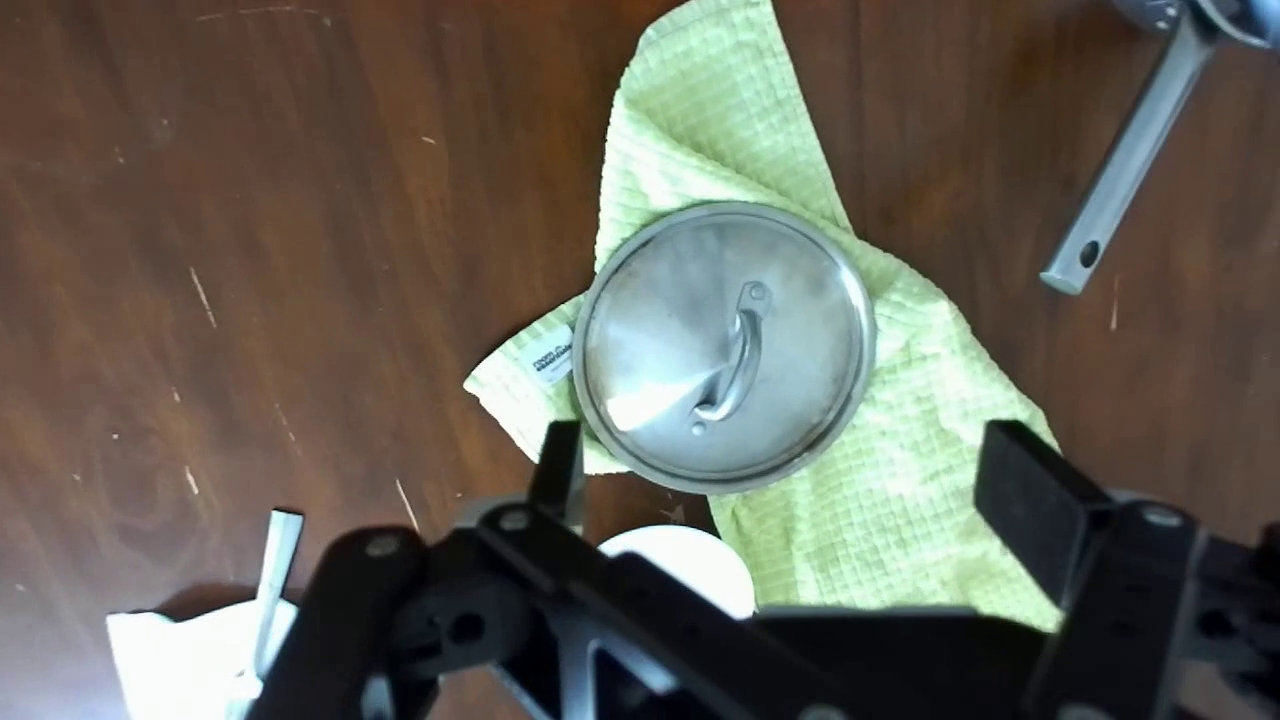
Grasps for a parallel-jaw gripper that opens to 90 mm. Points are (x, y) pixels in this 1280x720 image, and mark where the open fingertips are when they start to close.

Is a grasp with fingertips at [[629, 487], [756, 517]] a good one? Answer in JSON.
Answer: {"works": false, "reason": "misses"}

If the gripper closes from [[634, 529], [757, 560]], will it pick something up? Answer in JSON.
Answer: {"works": true}

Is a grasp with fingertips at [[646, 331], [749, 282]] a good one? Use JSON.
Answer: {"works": false, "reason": "misses"}

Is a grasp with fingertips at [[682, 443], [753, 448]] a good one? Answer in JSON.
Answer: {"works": false, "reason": "misses"}

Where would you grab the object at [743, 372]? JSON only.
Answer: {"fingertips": [[694, 364], [769, 370]]}

